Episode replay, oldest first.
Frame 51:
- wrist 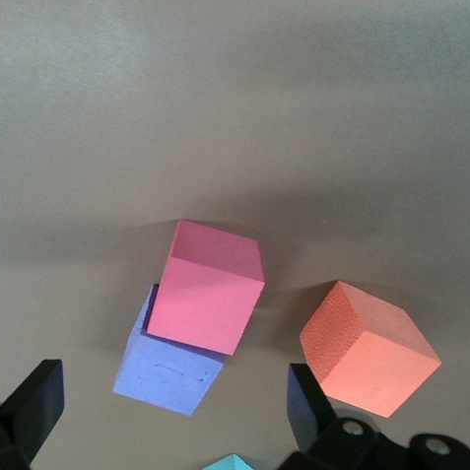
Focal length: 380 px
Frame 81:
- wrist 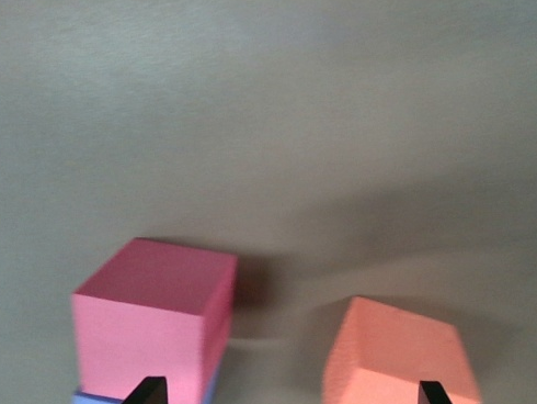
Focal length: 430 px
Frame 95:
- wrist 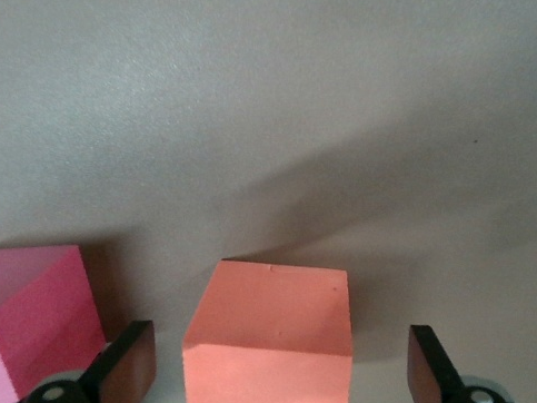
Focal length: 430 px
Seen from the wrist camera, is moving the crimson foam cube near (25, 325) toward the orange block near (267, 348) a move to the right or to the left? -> Right
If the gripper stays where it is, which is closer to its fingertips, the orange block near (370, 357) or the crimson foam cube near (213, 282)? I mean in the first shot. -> The crimson foam cube
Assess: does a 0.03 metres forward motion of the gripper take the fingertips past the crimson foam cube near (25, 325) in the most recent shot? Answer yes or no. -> Yes
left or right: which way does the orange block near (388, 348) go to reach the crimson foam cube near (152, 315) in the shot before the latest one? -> Left
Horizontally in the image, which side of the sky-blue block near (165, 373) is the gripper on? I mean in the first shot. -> Right
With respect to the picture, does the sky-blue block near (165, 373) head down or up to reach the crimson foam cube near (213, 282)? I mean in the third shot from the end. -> Up
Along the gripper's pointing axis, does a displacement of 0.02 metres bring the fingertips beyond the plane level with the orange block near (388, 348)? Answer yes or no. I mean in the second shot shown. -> No
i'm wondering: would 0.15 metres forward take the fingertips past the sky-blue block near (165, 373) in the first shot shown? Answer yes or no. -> Yes
